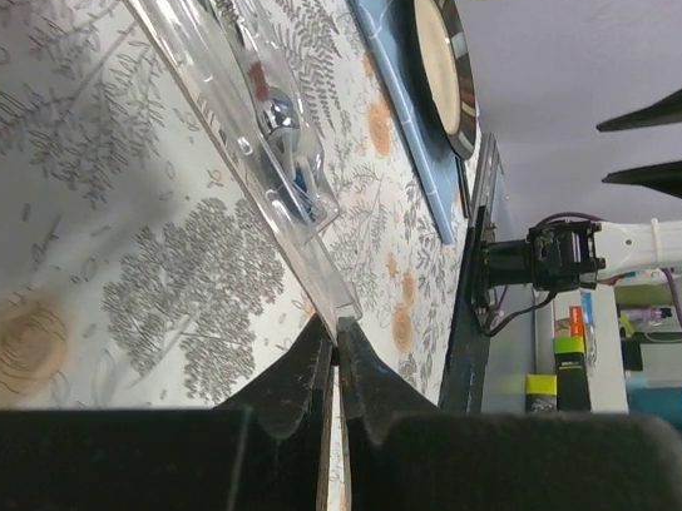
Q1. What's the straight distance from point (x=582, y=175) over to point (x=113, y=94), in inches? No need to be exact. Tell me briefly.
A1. distance from point (x=582, y=175) to point (x=113, y=94) is roughly 34 inches

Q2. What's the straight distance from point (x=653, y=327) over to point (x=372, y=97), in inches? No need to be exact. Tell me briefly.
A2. distance from point (x=653, y=327) to point (x=372, y=97) is roughly 124 inches

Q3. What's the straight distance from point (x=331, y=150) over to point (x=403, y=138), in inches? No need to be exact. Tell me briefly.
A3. distance from point (x=331, y=150) to point (x=403, y=138) is roughly 6 inches

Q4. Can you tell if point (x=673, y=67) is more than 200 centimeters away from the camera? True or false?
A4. False.

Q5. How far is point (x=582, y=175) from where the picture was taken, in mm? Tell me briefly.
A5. The camera sees point (x=582, y=175) at a depth of 873 millimeters.

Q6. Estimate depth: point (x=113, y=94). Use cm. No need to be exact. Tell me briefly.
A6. Point (x=113, y=94) has a depth from the camera of 19 centimeters.

